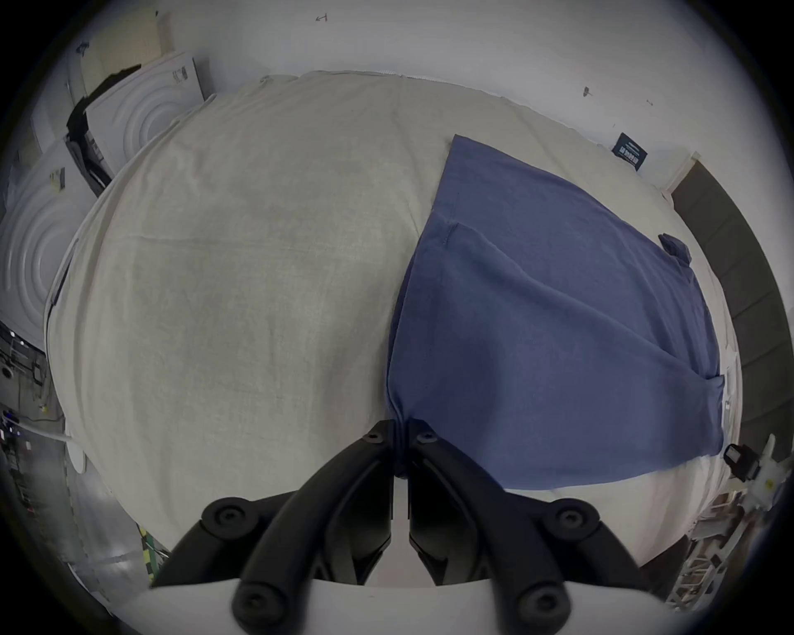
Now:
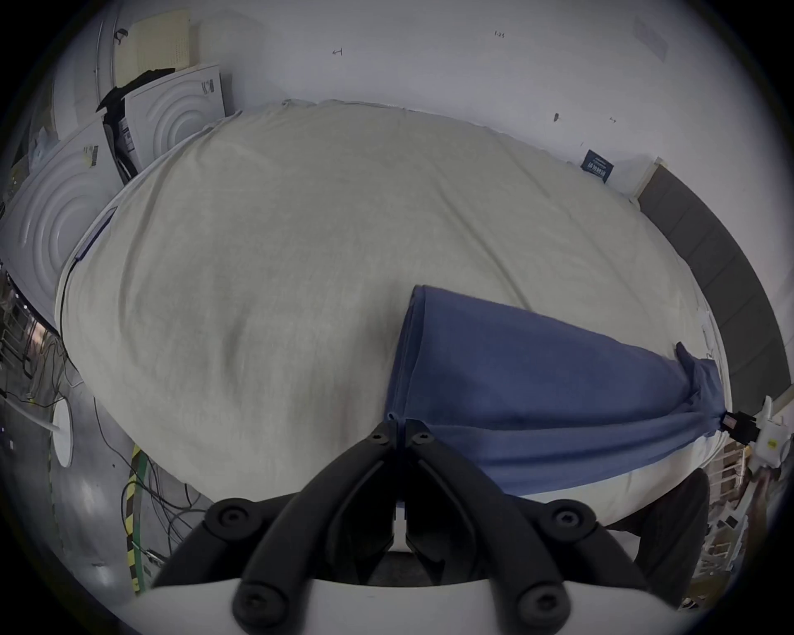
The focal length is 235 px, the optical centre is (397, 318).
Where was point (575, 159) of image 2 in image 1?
[606, 142]
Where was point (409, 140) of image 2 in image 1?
[393, 121]
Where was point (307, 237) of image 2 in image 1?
[211, 346]
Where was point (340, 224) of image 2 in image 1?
[250, 319]
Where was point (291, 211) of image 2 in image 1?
[199, 289]
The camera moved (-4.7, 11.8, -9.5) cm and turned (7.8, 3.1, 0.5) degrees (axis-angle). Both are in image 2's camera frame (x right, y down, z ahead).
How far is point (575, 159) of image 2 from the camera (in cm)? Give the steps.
In image 1: (606, 142)
Lens distortion: too large to triangulate
Depth by eye ≈ 73.0 cm
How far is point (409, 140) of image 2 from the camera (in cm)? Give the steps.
In image 1: (393, 121)
Lens distortion: too large to triangulate
Depth by eye ≈ 39.4 cm
